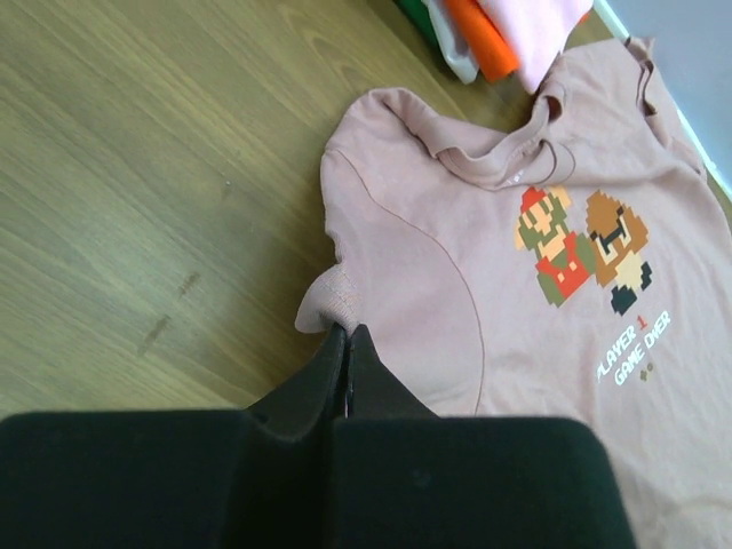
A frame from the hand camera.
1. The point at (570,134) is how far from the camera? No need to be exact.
The distance between the lens and the point at (570,134) is 16 in.
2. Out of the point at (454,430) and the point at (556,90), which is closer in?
Of the point at (556,90) and the point at (454,430), the one nearer the lens is the point at (454,430).
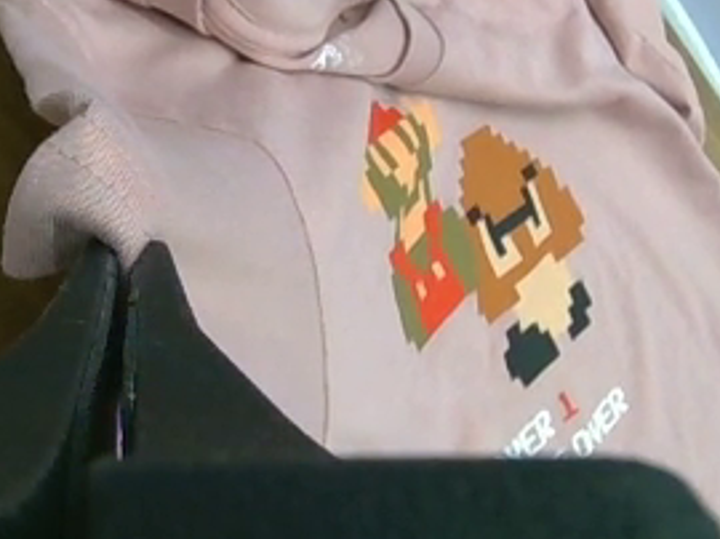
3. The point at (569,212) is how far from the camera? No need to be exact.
The distance between the lens and the point at (569,212) is 22 in.
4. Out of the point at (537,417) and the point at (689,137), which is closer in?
Of the point at (689,137) and the point at (537,417), the one nearer the lens is the point at (537,417).
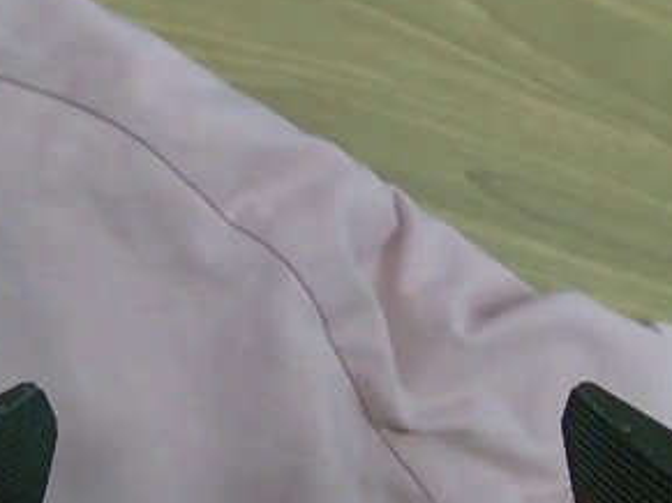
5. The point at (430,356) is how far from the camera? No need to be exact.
The distance between the lens and the point at (430,356) is 11 in.
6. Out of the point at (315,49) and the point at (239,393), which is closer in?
Of the point at (239,393) and the point at (315,49), the one nearer the lens is the point at (239,393).
